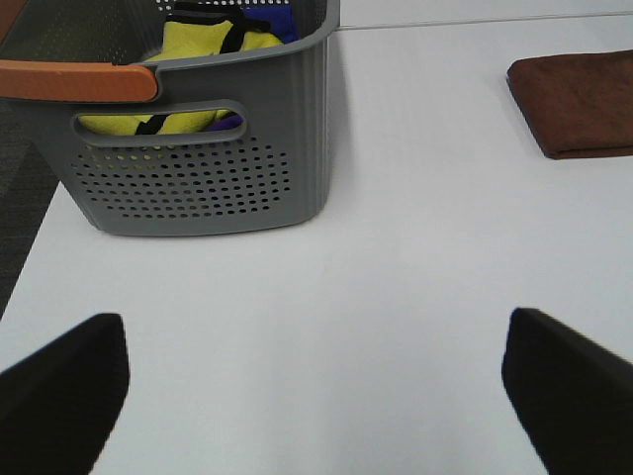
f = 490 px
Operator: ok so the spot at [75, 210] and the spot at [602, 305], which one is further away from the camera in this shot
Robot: The spot at [75, 210], I'd say.
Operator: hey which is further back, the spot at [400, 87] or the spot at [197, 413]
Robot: The spot at [400, 87] is deeper.
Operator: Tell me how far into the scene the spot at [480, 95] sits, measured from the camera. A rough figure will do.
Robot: I'd estimate 549 millimetres.
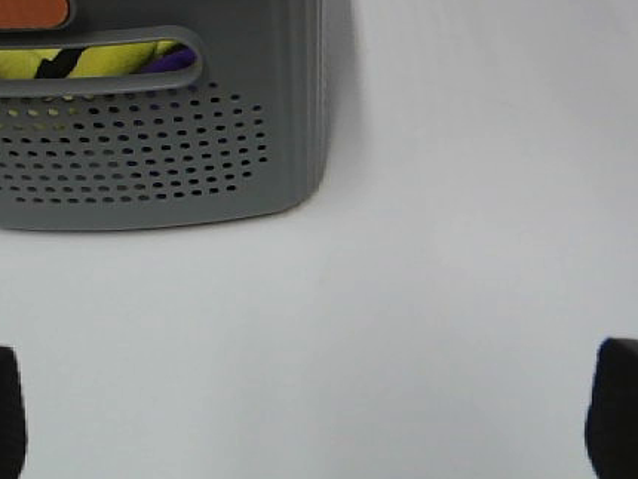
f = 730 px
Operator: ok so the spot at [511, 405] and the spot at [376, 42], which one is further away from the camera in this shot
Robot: The spot at [376, 42], I'd say.
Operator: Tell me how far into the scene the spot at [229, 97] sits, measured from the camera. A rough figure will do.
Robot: I'd estimate 348 millimetres.
